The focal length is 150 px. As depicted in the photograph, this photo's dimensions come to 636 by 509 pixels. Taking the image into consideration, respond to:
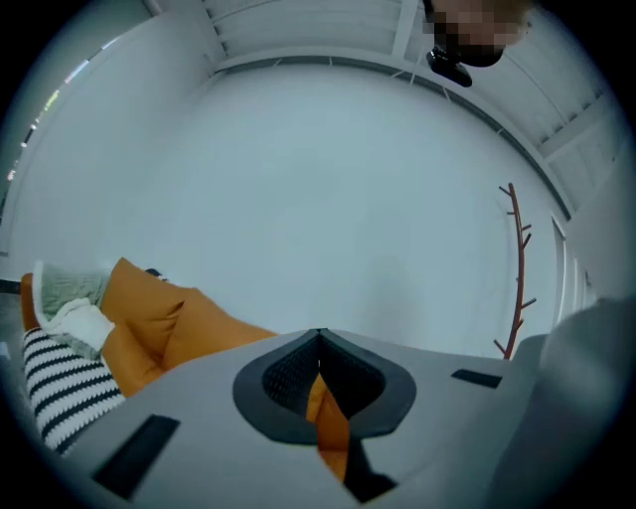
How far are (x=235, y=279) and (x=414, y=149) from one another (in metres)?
1.036

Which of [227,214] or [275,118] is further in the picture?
[275,118]

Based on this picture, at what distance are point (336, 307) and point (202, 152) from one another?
1.100 meters

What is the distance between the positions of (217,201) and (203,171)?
26.4 centimetres

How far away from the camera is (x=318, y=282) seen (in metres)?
0.508

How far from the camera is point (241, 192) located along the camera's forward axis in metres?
0.583

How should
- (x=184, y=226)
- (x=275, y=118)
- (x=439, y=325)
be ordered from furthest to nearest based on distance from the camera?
(x=275, y=118) > (x=184, y=226) > (x=439, y=325)

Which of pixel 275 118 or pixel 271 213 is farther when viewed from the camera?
pixel 275 118

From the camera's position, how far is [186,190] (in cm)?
60.8

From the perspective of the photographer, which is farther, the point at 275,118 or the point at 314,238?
the point at 275,118

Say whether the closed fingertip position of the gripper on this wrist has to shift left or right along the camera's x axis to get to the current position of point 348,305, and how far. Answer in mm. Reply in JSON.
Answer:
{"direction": "right", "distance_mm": 103}

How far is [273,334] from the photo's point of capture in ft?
1.170

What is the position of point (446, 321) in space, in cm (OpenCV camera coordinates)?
(51.9, 26.3, 45.5)

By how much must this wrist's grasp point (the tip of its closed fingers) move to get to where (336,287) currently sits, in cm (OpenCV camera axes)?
(6.2, 5.8, 39.4)

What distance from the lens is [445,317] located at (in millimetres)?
458

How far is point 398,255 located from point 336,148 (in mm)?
554

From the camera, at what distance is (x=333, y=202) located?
0.560m

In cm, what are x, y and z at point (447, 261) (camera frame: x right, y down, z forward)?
(53.7, 2.7, 49.6)

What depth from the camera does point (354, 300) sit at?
1.619 feet

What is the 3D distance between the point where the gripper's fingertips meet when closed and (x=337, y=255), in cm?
42.2

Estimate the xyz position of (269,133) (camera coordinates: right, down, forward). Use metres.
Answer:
(-0.246, -0.651, 0.653)

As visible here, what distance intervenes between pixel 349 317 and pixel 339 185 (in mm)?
507

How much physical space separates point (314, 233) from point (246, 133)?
28.85 inches

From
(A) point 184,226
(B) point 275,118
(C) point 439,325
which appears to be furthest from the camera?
(B) point 275,118

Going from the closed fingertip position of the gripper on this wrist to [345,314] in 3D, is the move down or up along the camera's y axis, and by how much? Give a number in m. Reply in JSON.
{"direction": "down", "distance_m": 0.149}

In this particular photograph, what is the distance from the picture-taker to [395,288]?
49.4 cm

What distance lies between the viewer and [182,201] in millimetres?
596
